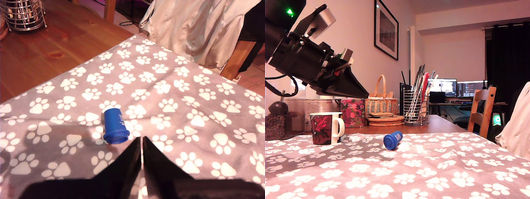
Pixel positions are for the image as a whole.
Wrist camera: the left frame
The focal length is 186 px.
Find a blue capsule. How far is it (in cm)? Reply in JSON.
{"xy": [115, 125], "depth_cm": 24.4}
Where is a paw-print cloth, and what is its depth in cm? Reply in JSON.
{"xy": [198, 107], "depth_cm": 32.0}
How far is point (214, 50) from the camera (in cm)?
49.0
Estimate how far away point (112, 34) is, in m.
0.487
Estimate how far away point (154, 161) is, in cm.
9.2
